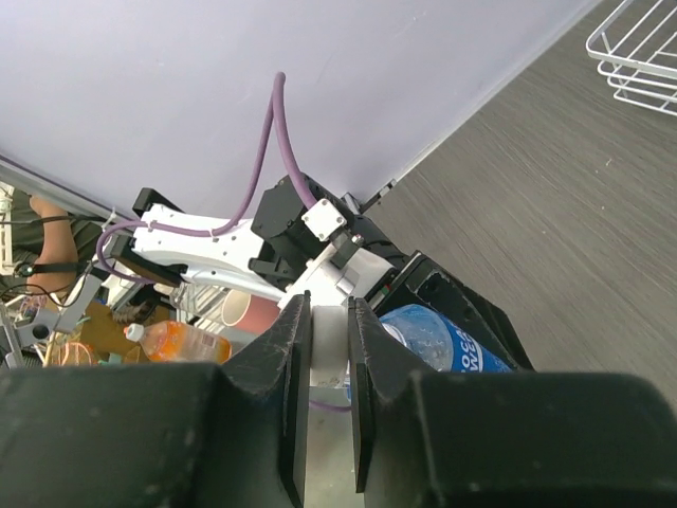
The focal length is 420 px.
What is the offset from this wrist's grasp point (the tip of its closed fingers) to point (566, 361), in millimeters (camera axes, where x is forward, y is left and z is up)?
(319, -261, -105)

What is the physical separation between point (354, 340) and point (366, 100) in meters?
0.685

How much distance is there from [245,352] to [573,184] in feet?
1.896

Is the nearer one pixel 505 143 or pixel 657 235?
pixel 657 235

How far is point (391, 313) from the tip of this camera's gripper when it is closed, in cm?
6.9

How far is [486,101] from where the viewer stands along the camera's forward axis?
2.344 ft

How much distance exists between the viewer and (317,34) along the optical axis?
625mm

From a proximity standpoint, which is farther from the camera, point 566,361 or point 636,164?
point 636,164

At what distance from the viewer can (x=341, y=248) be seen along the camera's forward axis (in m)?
0.231

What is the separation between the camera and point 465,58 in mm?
721

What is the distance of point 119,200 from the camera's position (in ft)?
2.363

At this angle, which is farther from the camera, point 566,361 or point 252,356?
point 566,361

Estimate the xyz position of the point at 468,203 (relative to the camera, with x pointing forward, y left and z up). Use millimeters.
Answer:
(648, -200, 78)

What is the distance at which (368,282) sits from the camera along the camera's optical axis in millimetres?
268

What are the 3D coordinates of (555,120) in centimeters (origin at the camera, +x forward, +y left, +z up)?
(60.7, -31.9, 19.7)

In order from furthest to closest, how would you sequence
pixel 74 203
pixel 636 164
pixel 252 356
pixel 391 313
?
pixel 74 203 > pixel 636 164 > pixel 391 313 > pixel 252 356

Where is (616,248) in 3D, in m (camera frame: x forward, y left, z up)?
(0.483, -0.325, 0.006)

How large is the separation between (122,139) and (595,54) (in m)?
0.664

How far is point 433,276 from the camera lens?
250 mm

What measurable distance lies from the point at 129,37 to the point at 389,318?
1.873 ft

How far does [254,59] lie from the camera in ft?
2.049

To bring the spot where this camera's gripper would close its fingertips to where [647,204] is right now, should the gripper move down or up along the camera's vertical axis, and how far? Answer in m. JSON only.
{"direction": "up", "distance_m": 0.075}

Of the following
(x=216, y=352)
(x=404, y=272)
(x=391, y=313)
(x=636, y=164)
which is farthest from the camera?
(x=216, y=352)

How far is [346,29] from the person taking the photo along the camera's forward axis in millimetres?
631

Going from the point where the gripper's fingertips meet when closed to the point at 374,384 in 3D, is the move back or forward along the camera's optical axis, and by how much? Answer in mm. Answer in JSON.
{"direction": "back", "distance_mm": 81}

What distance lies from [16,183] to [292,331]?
742mm

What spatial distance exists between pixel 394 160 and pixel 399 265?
0.559 meters
